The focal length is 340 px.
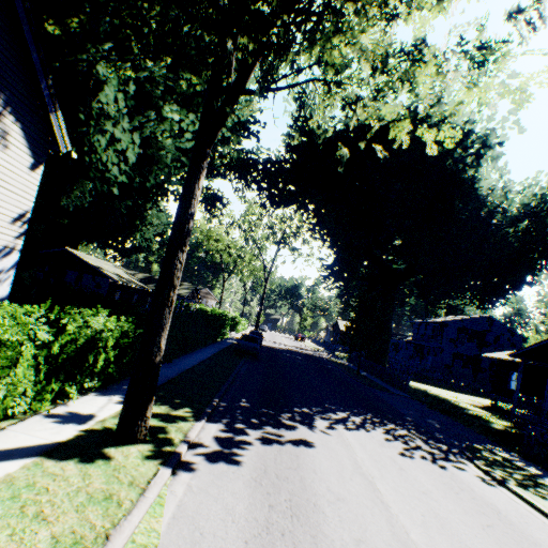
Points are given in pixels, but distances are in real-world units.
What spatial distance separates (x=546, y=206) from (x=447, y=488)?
29.7m

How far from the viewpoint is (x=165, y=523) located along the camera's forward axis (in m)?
4.61

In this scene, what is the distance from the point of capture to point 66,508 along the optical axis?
4.27 m

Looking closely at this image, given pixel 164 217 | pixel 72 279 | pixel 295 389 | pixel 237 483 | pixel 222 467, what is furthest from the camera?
pixel 164 217

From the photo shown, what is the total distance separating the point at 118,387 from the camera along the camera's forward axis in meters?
10.2

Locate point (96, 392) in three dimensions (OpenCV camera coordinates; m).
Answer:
(-5.03, 3.38, 9.30)

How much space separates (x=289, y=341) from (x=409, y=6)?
60.4 meters

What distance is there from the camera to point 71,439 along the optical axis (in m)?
6.20

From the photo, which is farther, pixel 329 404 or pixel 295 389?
pixel 295 389

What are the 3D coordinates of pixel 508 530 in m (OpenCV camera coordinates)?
(4.91, 5.39, 6.97)

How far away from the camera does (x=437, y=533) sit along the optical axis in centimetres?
613

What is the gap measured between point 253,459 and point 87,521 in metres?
4.02

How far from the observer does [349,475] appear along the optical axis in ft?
25.7

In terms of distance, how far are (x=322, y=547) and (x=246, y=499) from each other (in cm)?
149

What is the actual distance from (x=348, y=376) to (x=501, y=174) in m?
21.2

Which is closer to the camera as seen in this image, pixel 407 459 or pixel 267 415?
pixel 407 459

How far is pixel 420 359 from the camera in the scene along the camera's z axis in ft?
168

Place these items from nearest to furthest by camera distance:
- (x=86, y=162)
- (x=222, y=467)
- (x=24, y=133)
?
(x=222, y=467)
(x=24, y=133)
(x=86, y=162)

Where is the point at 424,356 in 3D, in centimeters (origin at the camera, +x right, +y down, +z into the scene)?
(2180, 1233, 4992)

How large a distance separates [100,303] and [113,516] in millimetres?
20014

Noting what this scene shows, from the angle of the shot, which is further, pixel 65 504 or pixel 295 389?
pixel 295 389

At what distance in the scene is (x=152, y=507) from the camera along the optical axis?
4.91 m

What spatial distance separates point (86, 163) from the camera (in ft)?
49.6
